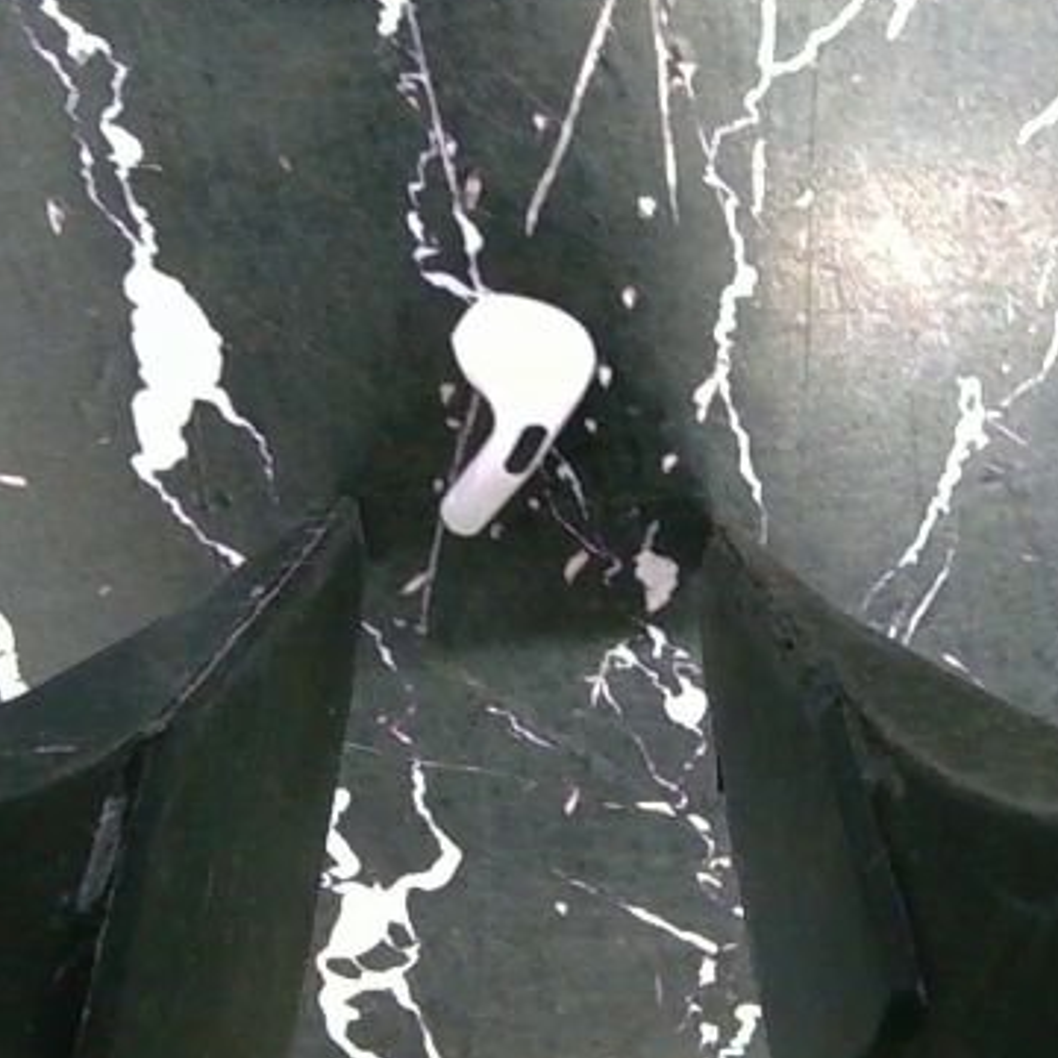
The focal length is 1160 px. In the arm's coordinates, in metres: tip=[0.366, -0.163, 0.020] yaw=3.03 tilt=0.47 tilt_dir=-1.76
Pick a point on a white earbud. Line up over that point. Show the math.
White earbud: pixel (524, 351)
Where the gripper would land: (525, 523)
Gap right in the picture: about -0.001 m
Gap up in the picture: about 0.024 m
Picture right, in the arm's axes = (cos(yaw), sin(yaw)) = (cos(3.03), sin(3.03)) = (-0.994, 0.111)
Picture up, in the arm's axes = (-sin(yaw), cos(yaw)) = (-0.111, -0.994)
Move = gap right * picture right + gap up * picture up = -0.001 * (-0.994, 0.111) + 0.024 * (-0.111, -0.994) = (-0.002, -0.024) m
Goal = tip + move = (0.366, -0.163) + (-0.002, -0.024) = (0.364, -0.187) m
Distance to move = sqrt((-0.002)^2 + (-0.024)^2) = 0.024 m
Already lined up (within 0.02 m)? 0.024 >= 0.02, so no
